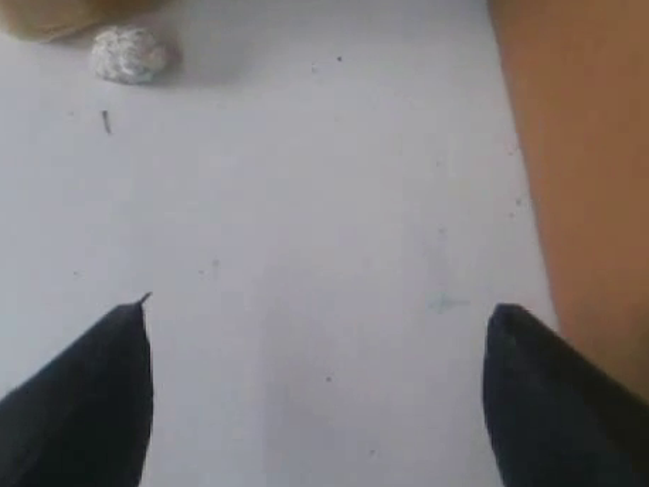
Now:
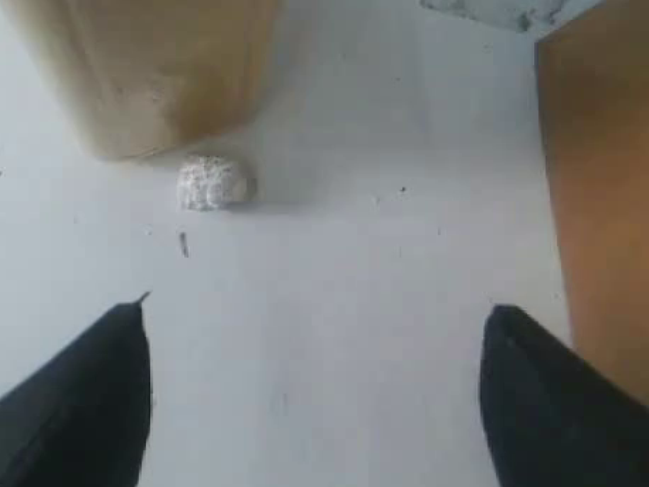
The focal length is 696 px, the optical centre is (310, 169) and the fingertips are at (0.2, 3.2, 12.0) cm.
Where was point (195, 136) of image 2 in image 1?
[111, 8]
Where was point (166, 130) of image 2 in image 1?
[81, 7]
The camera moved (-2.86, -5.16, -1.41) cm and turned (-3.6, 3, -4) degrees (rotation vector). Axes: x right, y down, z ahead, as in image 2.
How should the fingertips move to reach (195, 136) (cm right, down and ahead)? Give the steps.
Same point in image 1: (111, 8)
Lens distortion: small
With the camera's turn undone = (111, 8) rotated by (3.6, -3, 4) degrees = (81, -57)
Shift in y = -57 - 136 = -193 px
Pixels from centre = -57 - 169 = -226 px
Depth = (focal length · move down - pixels from centre · move ahead) / shift = (696 · (-5.16) - (-226) · (-1.41)) / (-193) = (-3591.36 - 318.66) / (-193) = -3910.02 / (-193) = 20.3 cm
Right of the camera = (x - centre x) · depth / focal length = (195 - 310) · 20.3 / 696 = -3.4 cm
Down from the camera = (y - centre y) · depth / focal length = (136 - 169) · 20.3 / 696 = -1.0 cm
Offset = (right, down, depth) - fingertips = (-3.4, -1.0, 20.3) - (0.2, 3.2, 12.0) = (-3.6, -4.2, 8.3) cm
Is that point where the fingertips would close? no
